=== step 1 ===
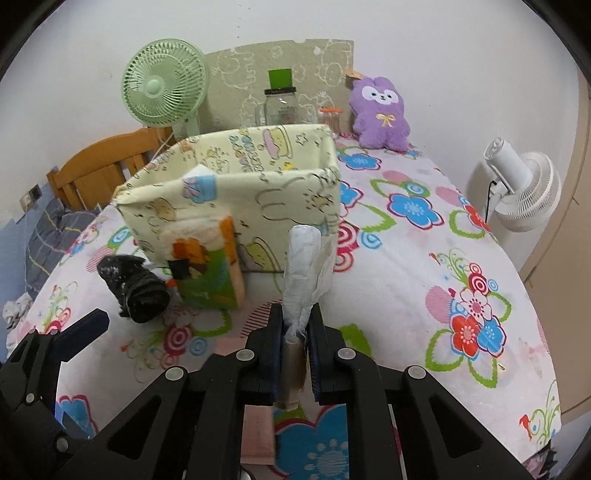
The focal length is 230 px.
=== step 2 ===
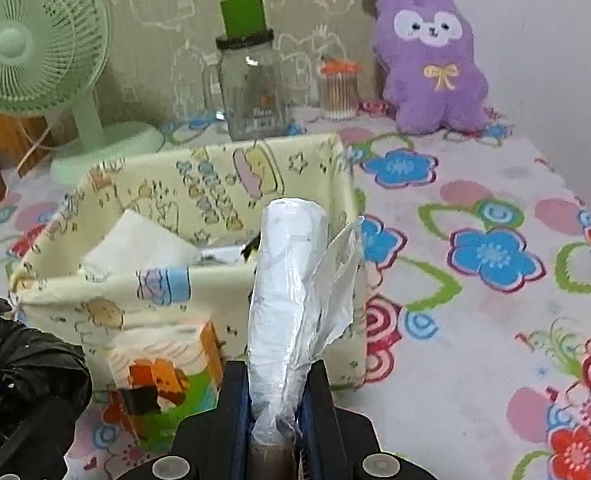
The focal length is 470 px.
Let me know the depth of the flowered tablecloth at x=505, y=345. 28.3 centimeters
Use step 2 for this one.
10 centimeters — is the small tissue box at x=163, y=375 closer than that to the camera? no
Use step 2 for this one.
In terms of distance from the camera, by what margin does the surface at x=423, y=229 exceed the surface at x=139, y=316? 16.2 centimeters
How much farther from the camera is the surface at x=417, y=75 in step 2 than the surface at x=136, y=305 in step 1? 39.6 centimeters
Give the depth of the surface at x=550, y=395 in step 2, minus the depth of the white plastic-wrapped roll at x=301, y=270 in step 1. 13.6 centimeters
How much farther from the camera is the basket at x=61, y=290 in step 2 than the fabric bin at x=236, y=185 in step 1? 8.1 centimeters
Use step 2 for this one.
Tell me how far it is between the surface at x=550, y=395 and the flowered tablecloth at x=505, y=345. 4.8 centimeters
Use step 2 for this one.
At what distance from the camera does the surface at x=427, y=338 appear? 29.8 centimeters
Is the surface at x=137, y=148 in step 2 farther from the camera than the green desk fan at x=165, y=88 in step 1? yes
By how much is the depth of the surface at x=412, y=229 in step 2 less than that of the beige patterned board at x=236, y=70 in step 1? 6.3 centimeters
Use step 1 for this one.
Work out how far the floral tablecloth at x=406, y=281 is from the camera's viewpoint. 19.0 centimeters
